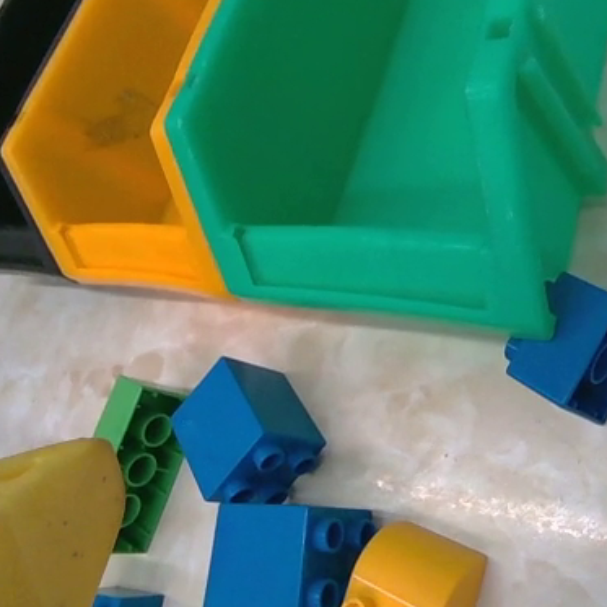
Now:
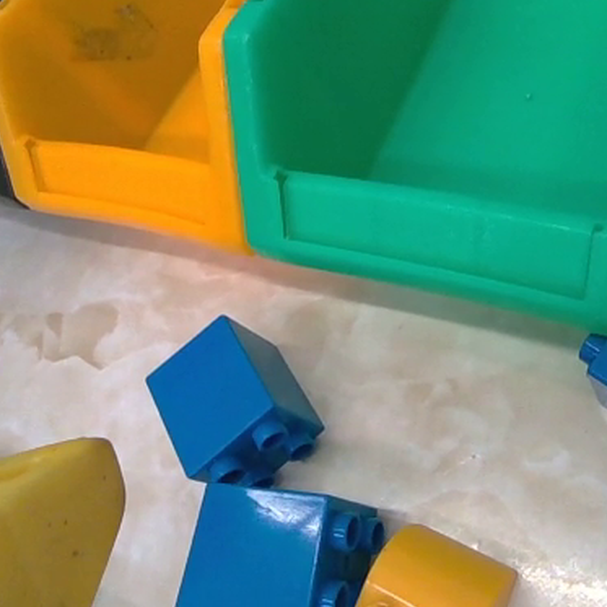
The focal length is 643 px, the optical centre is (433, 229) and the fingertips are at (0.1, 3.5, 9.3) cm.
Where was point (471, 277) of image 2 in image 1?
[400, 301]
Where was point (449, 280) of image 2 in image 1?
[383, 305]
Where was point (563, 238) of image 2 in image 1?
[460, 256]
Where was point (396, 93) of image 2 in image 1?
[353, 126]
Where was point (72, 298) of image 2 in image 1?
[128, 351]
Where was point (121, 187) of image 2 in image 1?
[133, 257]
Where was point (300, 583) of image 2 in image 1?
[291, 584]
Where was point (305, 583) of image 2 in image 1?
[294, 584]
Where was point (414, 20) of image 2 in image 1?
[360, 56]
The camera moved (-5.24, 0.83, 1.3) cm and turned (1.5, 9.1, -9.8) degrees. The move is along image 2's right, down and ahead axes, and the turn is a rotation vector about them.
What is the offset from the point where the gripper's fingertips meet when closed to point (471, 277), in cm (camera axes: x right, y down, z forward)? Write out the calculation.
Match in image 1: (400, 301)
Lens distortion: small
Corrected for the turn = (400, 301) rotated by (-1.5, -9.1, 9.8) degrees = (282, 304)
Shift in x = 282 - 471 = -189 px
Pixels from centre = 282 - 433 = -151 px
Depth = (focal length × move right - pixels from centre × move ahead) / shift = (643 × (-5.24) - (-151) × 1.3) / (-189) = (-3369.32 - (-196.3)) / (-189) = -3173.02 / (-189) = 16.8 cm
Right of the camera = (x - centre x) × depth / focal length = (471 - 433) × 16.8 / 643 = 1.0 cm
Down from the camera = (y - centre y) × depth / focal length = (277 - 229) × 16.8 / 643 = 1.3 cm
Offset = (right, down, depth) - fingertips = (1.0, 1.3, 16.8) - (0.1, 3.5, 9.3) = (0.9, -2.2, 7.5) cm
Would the fingertips close on that exact spot? no
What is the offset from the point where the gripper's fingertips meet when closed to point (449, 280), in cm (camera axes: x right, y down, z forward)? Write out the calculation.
Match in image 1: (383, 305)
Lens distortion: small
Corrected for the turn = (383, 305) rotated by (-1.5, -9.1, 9.8) degrees = (264, 306)
Shift in x = 264 - 449 = -185 px
Pixels from centre = 264 - 433 = -169 px
Depth = (focal length × move right - pixels from centre × move ahead) / shift = (643 × (-5.24) - (-169) × 1.3) / (-185) = (-3369.32 - (-219.7)) / (-185) = -3149.62 / (-185) = 17.0 cm
Right of the camera = (x - centre x) × depth / focal length = (449 - 433) × 17.0 / 643 = 0.4 cm
Down from the camera = (y - centre y) × depth / focal length = (280 - 229) × 17.0 / 643 = 1.3 cm
Offset = (right, down, depth) - fingertips = (0.4, 1.3, 17.0) - (0.1, 3.5, 9.3) = (0.3, -2.2, 7.7) cm
Would the fingertips close on that exact spot? no
